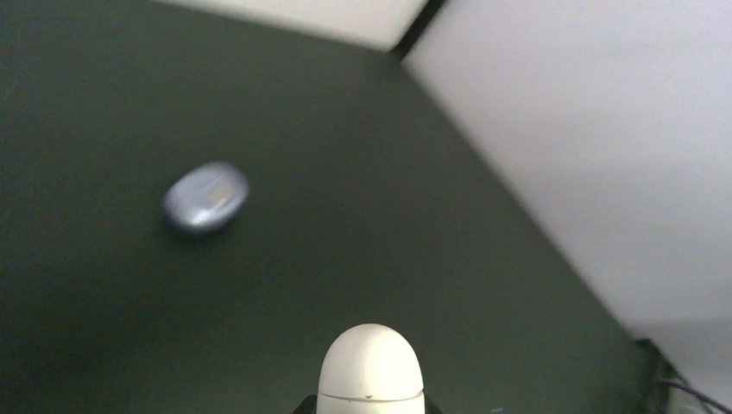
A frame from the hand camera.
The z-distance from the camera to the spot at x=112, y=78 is 33.2 cm.
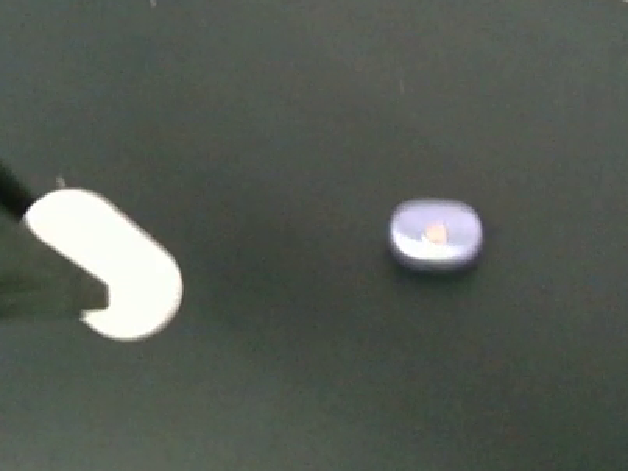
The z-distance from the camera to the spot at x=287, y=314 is 43.8 cm.
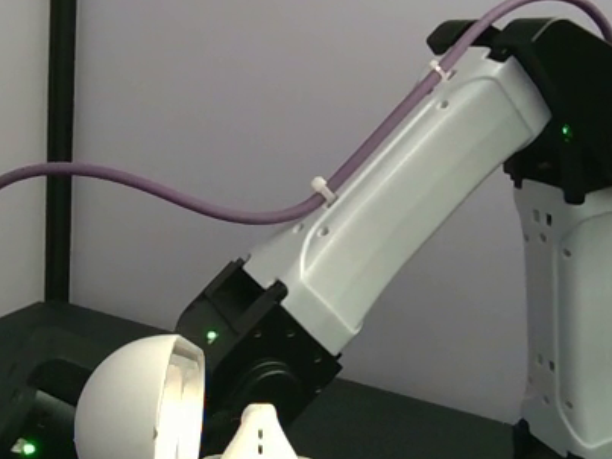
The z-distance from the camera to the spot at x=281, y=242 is 35.3 cm.
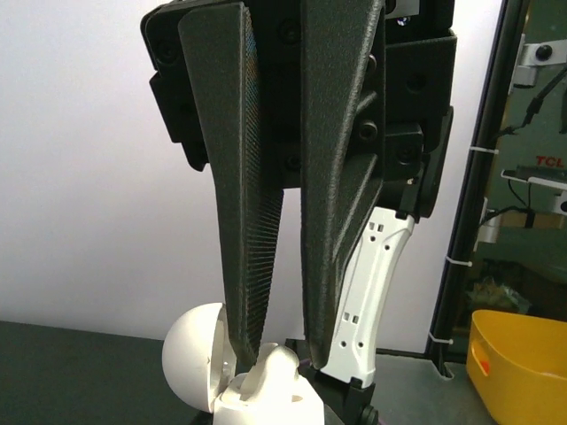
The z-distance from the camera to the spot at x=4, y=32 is 65.6 cm.
